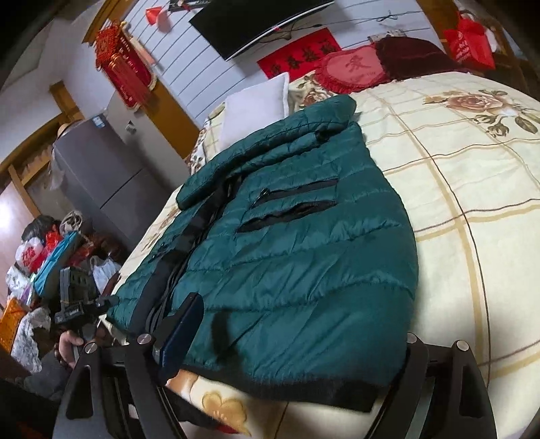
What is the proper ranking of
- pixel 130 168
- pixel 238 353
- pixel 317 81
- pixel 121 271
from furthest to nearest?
pixel 130 168
pixel 317 81
pixel 121 271
pixel 238 353

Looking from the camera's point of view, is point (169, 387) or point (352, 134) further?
point (352, 134)

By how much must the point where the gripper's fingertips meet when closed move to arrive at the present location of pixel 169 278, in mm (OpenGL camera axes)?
(-117, -8, -84)

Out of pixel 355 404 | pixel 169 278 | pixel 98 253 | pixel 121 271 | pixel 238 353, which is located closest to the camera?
pixel 355 404

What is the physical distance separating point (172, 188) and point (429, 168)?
76.95 inches

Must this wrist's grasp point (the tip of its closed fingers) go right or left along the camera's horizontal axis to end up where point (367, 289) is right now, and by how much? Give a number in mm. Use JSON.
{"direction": "right", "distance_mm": 41}

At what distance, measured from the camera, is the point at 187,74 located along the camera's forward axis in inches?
38.81

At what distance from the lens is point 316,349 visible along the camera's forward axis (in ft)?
0.25

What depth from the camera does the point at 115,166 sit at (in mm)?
1148

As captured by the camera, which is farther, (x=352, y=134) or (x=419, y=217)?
(x=352, y=134)

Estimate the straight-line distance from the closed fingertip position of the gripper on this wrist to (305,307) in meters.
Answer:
0.03

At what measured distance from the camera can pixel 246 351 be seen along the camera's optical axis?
0.330 feet

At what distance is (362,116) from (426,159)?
0.26 m

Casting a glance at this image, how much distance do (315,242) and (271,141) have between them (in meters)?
0.22

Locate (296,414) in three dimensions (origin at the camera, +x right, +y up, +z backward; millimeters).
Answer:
(13, -91, -79)

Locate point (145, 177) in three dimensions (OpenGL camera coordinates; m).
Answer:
(-1.019, 0.496, -1.409)

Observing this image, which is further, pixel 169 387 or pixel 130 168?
pixel 130 168

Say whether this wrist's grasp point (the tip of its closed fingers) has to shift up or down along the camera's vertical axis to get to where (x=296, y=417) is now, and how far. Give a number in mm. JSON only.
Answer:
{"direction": "down", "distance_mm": 55}

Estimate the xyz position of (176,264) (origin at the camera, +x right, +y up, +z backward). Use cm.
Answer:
(-11.2, -3.1, -22.6)

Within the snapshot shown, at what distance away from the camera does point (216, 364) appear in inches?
4.15

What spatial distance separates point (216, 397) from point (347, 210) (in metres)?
0.16

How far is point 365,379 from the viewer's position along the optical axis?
5.7 cm

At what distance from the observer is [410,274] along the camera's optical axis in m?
0.08

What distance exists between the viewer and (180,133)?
1.34 m

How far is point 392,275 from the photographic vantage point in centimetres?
8.1

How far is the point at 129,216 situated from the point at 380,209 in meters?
1.54

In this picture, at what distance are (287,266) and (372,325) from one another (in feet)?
0.21
